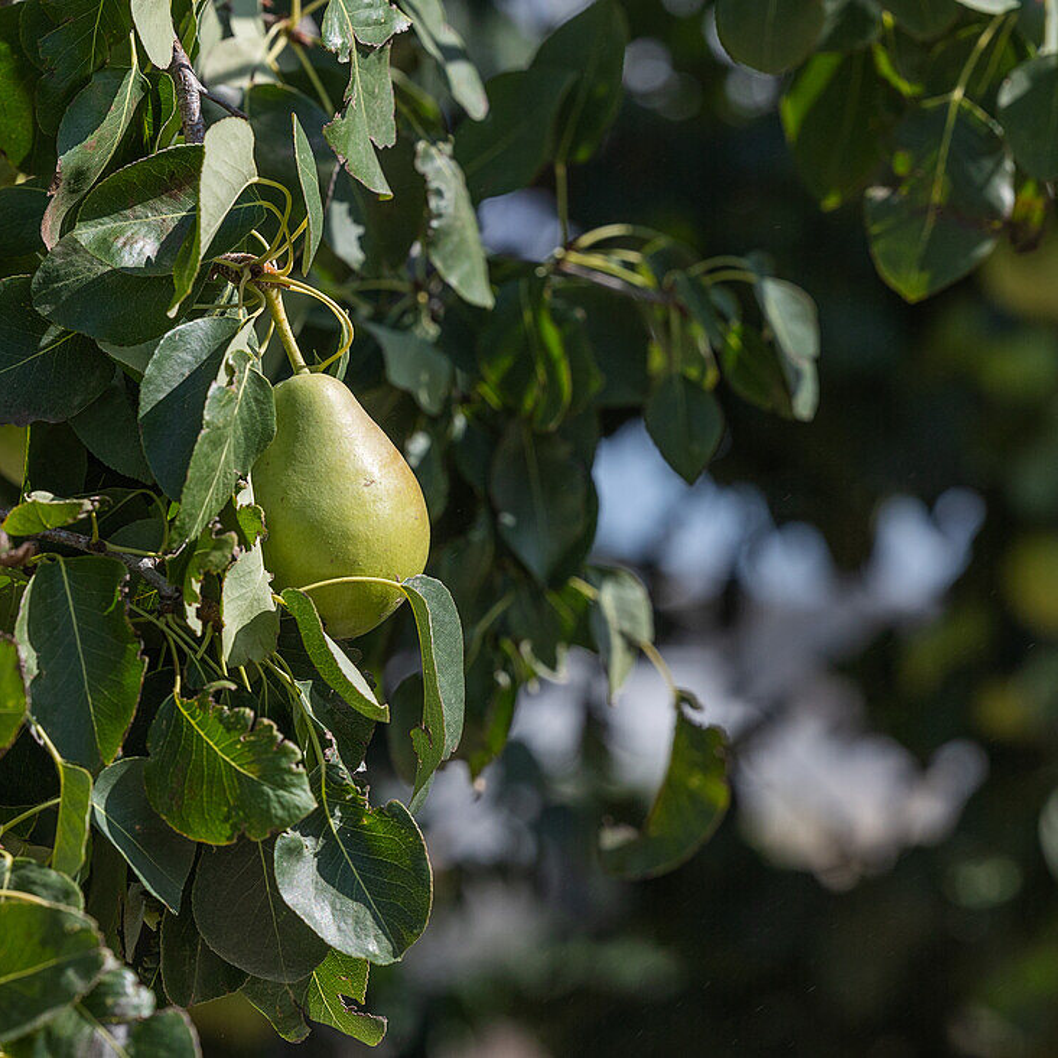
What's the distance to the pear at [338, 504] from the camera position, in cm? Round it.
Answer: About 75 centimeters.
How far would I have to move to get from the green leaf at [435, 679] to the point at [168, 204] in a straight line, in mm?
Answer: About 182 millimeters.
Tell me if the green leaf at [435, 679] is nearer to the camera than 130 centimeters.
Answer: Yes.
